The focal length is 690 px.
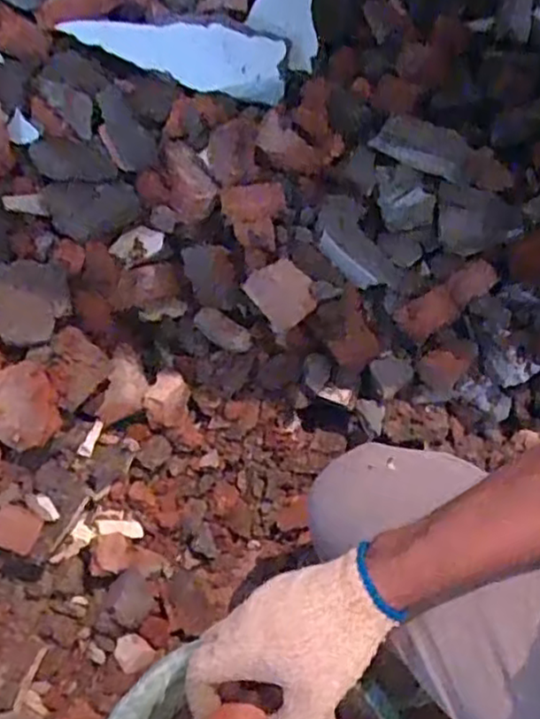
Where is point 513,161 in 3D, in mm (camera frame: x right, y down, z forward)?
(287, -232, 805)

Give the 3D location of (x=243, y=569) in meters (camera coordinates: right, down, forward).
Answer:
(-0.029, 0.244, 0.792)

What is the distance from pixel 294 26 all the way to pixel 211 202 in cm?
22.7

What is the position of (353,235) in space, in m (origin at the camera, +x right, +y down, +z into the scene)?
(0.097, -0.140, 0.793)

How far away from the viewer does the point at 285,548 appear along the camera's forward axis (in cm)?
79.1

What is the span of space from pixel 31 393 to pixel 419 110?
0.526 m

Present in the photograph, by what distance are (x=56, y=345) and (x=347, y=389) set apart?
31.3cm

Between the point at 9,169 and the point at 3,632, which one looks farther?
the point at 9,169

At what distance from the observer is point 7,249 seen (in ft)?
2.441

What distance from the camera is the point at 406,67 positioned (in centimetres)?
84.2

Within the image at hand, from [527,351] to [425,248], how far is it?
166 mm

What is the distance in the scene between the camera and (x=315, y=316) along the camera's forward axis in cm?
78.0

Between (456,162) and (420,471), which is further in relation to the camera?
(456,162)

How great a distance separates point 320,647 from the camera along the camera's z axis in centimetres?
45.0

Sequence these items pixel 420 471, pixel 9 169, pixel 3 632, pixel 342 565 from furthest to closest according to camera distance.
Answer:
pixel 9 169
pixel 3 632
pixel 420 471
pixel 342 565

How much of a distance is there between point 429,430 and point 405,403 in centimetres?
4.3

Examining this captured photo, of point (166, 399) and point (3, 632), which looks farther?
point (166, 399)

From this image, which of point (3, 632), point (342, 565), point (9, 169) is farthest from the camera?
point (9, 169)

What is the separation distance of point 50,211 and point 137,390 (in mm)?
208

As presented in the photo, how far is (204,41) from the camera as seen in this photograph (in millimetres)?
792

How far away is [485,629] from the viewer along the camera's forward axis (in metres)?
0.453

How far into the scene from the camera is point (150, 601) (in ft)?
2.350

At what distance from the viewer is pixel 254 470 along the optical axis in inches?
32.43
